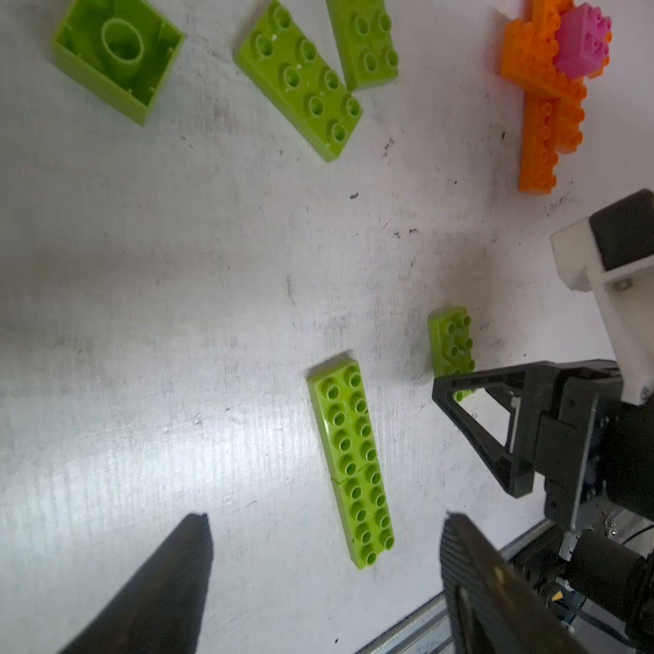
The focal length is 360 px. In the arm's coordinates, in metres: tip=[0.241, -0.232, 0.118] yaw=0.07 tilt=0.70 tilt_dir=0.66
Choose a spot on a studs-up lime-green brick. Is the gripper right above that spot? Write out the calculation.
Studs-up lime-green brick: at (280, 60)
Spot straight below the gripper: (207, 418)
Error right in the image: about 0.035 m
Error up in the image: about 0.158 m
Image right, in the arm's axes = (cos(yaw), sin(yaw)) = (cos(0.07), sin(0.07)) = (0.998, 0.070)
Image up, in the arm's axes = (-sin(yaw), cos(yaw)) = (-0.070, 0.998)
Move = error right * image right + error up * image up = 0.035 * (0.998, 0.070) + 0.158 * (-0.070, 0.998) = (0.024, 0.160) m
Goal = tip + move = (0.241, -0.232) + (0.024, 0.160) = (0.265, -0.072) m
Distance to move = sqrt(0.024^2 + 0.160^2) = 0.162 m
Lined up (within 0.02 m)? 0.162 >= 0.02, so no
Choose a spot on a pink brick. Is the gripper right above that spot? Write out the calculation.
Pink brick: at (585, 28)
Spot straight below the gripper: (207, 418)
Error right in the image: about 0.250 m
Error up in the image: about 0.225 m
Image right, in the arm's axes = (cos(yaw), sin(yaw)) = (cos(0.07), sin(0.07)) = (0.998, 0.070)
Image up, in the arm's axes = (-sin(yaw), cos(yaw)) = (-0.070, 0.998)
Move = error right * image right + error up * image up = 0.250 * (0.998, 0.070) + 0.225 * (-0.070, 0.998) = (0.234, 0.242) m
Goal = tip + move = (0.241, -0.232) + (0.234, 0.242) = (0.475, 0.010) m
Distance to move = sqrt(0.234^2 + 0.242^2) = 0.337 m
Lined up (within 0.02 m)? 0.337 >= 0.02, so no
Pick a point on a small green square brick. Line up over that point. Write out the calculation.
Small green square brick: at (367, 35)
Spot straight below the gripper: (207, 418)
Error right in the image: about 0.083 m
Error up in the image: about 0.182 m
Image right, in the arm's axes = (cos(yaw), sin(yaw)) = (cos(0.07), sin(0.07)) = (0.998, 0.070)
Image up, in the arm's axes = (-sin(yaw), cos(yaw)) = (-0.070, 0.998)
Move = error right * image right + error up * image up = 0.083 * (0.998, 0.070) + 0.182 * (-0.070, 0.998) = (0.070, 0.187) m
Goal = tip + move = (0.241, -0.232) + (0.070, 0.187) = (0.311, -0.045) m
Distance to move = sqrt(0.070^2 + 0.187^2) = 0.200 m
Lined up before the move (within 0.02 m)? 0.200 >= 0.02, so no
